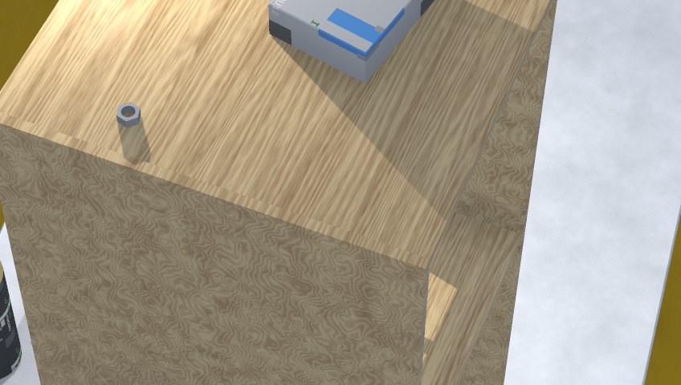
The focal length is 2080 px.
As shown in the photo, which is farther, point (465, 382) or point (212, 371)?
point (465, 382)

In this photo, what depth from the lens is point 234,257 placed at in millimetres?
1244

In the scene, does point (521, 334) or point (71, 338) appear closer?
point (71, 338)

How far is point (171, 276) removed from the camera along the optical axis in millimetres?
1291

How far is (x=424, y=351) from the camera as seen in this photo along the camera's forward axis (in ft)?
4.780

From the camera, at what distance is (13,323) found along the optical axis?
1.726 meters

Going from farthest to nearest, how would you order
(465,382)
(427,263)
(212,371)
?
(465,382)
(212,371)
(427,263)

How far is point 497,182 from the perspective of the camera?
1.478 metres

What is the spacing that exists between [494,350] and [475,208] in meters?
0.185

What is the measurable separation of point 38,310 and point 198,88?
23.8cm

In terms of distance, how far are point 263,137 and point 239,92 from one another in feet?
0.121

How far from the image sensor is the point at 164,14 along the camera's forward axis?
1280 millimetres

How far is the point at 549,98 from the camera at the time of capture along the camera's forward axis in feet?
6.379

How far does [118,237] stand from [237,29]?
14.8 cm

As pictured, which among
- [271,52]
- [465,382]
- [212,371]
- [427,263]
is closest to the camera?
[427,263]

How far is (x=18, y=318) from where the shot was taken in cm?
179.9

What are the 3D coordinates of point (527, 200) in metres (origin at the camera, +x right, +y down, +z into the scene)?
(0.133, 0.006, 1.482)

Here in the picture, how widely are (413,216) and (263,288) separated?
0.390ft

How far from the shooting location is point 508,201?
1491mm

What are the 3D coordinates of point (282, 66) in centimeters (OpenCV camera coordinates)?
(-3.5, -7.7, 125.7)

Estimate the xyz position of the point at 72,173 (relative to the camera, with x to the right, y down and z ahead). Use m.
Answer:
(-0.160, -0.011, 1.242)

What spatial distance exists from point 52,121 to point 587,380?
2.255 feet

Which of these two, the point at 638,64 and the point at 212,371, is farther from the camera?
the point at 638,64
